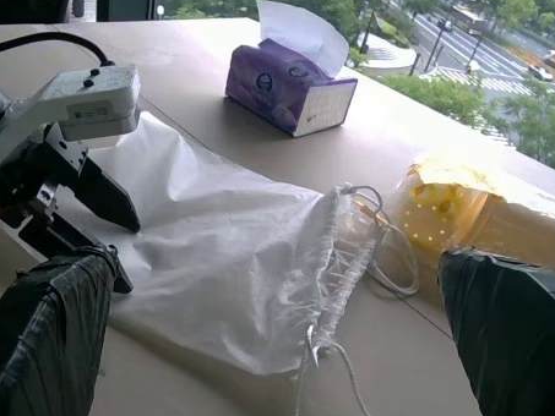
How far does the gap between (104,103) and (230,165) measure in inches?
7.77

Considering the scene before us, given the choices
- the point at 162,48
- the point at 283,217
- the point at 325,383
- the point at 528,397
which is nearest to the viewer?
the point at 528,397

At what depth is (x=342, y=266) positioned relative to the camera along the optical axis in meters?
0.334

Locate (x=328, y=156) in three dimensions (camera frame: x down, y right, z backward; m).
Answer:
(-0.052, 0.050, -0.493)

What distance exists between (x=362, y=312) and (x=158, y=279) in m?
0.125

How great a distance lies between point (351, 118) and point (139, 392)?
0.459 metres

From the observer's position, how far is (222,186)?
383 mm

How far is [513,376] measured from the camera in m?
0.079

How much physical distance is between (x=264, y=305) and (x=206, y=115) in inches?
10.88

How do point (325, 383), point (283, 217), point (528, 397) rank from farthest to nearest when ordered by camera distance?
1. point (283, 217)
2. point (325, 383)
3. point (528, 397)

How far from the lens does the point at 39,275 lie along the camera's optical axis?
0.074m

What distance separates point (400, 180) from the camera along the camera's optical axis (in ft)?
1.542

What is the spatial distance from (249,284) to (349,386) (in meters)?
0.083

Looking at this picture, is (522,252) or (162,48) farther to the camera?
(162,48)

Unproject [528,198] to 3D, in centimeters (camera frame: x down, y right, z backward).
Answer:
(-0.7, 19.5, -39.9)

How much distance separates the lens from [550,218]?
1.267ft

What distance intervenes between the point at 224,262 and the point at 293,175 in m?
0.150

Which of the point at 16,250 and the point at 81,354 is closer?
the point at 81,354

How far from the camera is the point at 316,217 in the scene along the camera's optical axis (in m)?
0.373

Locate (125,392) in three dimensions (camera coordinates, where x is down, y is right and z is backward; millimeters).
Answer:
(87, -72, -220)

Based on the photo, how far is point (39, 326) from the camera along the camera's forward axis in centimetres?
6.2

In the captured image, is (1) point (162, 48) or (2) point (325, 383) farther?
(1) point (162, 48)

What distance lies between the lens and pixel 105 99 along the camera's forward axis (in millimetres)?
226
